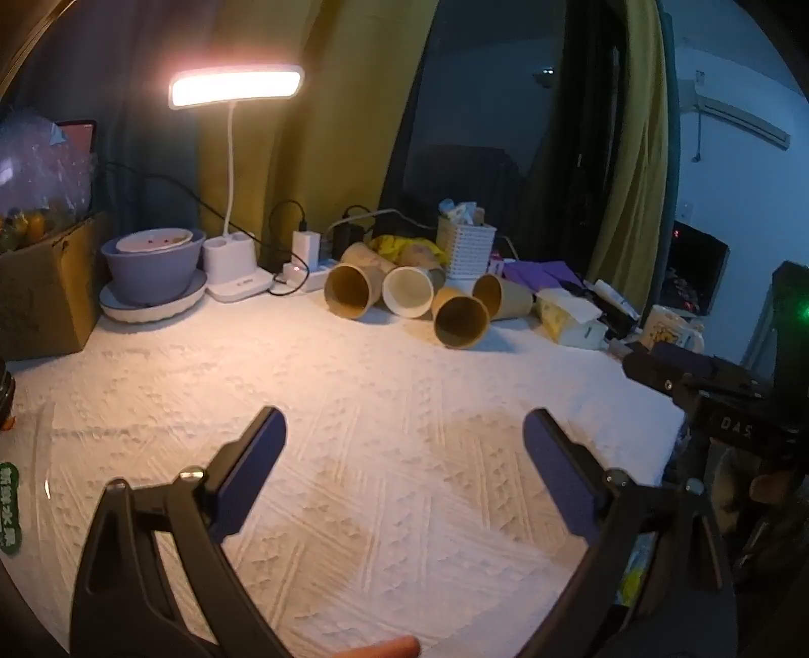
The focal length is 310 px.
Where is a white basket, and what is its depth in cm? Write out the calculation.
Location: (467, 245)
Endpoints: (459, 279), (467, 225)
Size in the image = √((467 − 459)² + (279 − 225)²) = 55 px
Actual size ≈ 11.3 cm
Distance from the camera = focal length × actual size ÷ size in the image = 310 × 11.3 ÷ 55 = 63.7 cm
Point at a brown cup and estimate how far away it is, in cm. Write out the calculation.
Location: (459, 316)
Endpoints: (445, 345), (469, 296)
Size in the image = √((469 − 445)² + (345 − 296)²) = 55 px
Actual size ≈ 7.0 cm
Distance from the camera = focal length × actual size ÷ size in the image = 310 × 7.0 ÷ 55 = 39.5 cm
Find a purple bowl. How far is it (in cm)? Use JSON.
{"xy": [150, 277], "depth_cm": 29.0}
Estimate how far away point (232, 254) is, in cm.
41.1
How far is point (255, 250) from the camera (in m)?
0.456
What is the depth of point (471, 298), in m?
0.369
